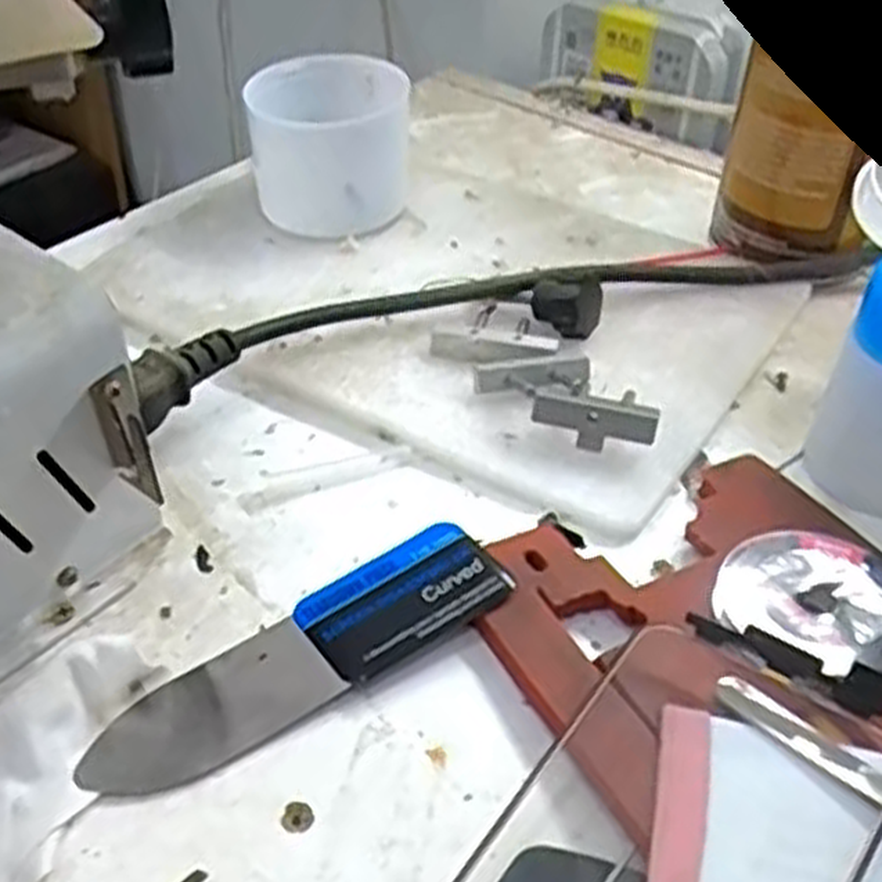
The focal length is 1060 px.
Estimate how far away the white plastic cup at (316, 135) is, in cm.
43.2
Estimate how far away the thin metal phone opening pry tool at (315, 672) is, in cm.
27.5
